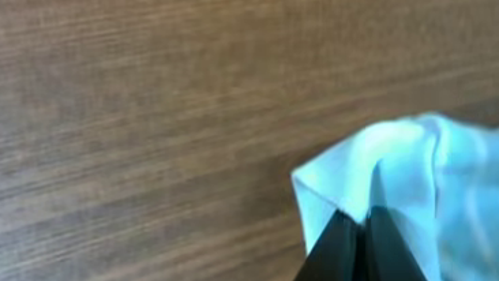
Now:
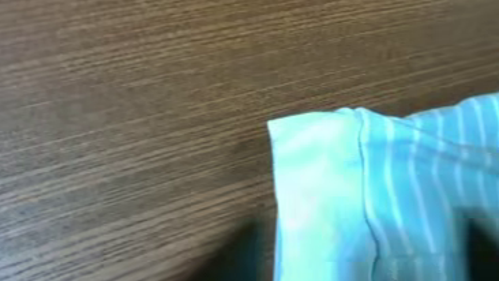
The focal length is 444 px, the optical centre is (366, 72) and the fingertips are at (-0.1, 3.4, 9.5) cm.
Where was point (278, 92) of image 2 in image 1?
[325, 81]
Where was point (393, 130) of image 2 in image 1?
[483, 147]
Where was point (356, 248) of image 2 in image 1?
out of view
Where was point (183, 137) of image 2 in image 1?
[180, 147]
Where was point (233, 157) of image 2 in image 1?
[260, 181]
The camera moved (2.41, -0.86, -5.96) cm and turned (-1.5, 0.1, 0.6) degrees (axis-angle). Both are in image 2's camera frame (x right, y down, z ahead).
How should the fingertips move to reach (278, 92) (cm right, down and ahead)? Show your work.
In image 1: (325, 81)
Lens distortion: small
Corrected for the turn = (325, 81) rotated by (1.5, -0.1, -0.6) degrees = (324, 70)
Parallax in x = 324 − 278 = 46 px
Pixels from centre = 324 − 366 = -42 px
Depth = (focal length × move right − pixels from centre × move ahead) ÷ parallax = (444 × 2.41 − (-42) × (-5.96)) ÷ 46 = (1070.04 − 250.32) ÷ 46 = 819.72 ÷ 46 = 17.8 cm
Right of the camera = (x − centre x) × depth ÷ focal length = (278 − 366) × 17.8 ÷ 444 = -3.5 cm
Down from the camera = (y − centre y) × depth ÷ focal length = (92 − 72) × 17.8 ÷ 444 = 0.8 cm
Offset = (right, down, depth) − fingertips = (-3.5, 0.8, 17.8) − (-0.1, 3.4, 9.5) = (-3.4, -2.6, 8.3) cm
Is that point where the fingertips would close? no
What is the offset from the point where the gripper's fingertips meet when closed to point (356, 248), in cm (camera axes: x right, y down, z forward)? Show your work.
In image 1: out of view, so can't triangulate
Depth by eye ≈ 16.4 cm
Right of the camera = (x − centre x) × depth ÷ focal length = (356 − 366) × 16.4 ÷ 444 = -0.4 cm
Down from the camera = (y − centre y) × depth ÷ focal length = (248 − 72) × 16.4 ÷ 444 = 6.5 cm
Offset = (right, down, depth) − fingertips = (-0.4, 6.5, 16.4) − (-0.1, 3.4, 9.5) = (-0.3, 3.1, 6.9) cm
Is that point where the fingertips would close? no
